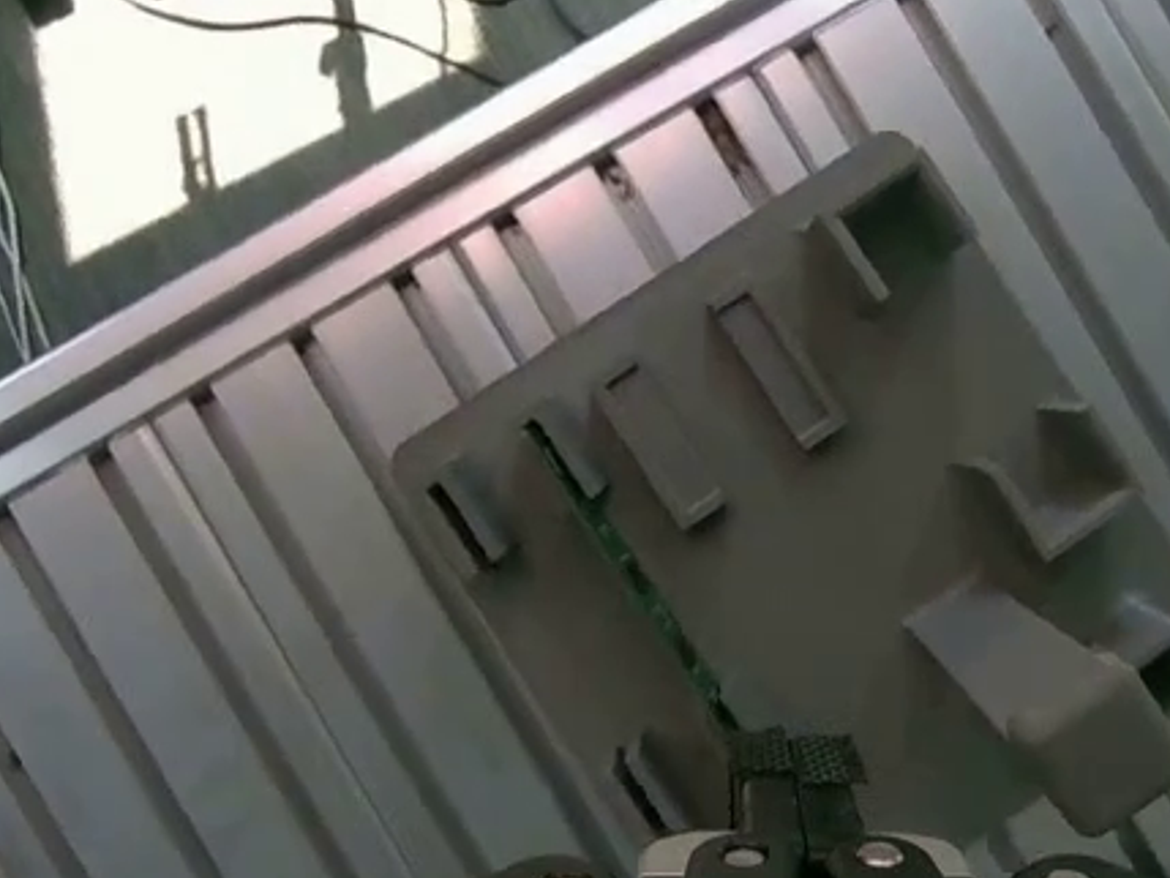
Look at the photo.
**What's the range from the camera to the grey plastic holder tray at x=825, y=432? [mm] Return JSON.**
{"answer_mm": 349}

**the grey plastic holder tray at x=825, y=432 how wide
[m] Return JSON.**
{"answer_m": 0.199}

